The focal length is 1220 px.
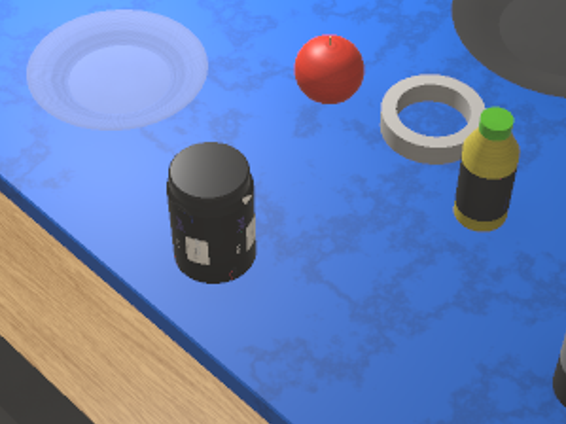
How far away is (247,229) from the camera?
1.073 m

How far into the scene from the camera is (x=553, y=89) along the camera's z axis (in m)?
1.254

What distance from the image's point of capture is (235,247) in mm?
1075

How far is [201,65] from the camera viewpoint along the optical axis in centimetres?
127.9

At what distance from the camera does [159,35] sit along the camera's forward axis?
131.9 cm

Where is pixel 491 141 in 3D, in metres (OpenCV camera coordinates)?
(0.185, -0.063, 1.078)

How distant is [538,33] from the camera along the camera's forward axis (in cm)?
133.5

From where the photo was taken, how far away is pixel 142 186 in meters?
1.191

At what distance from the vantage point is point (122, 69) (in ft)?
4.252

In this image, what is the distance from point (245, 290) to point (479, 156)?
24.3 cm

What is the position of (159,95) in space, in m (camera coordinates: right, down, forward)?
(-0.125, -0.119, 1.269)
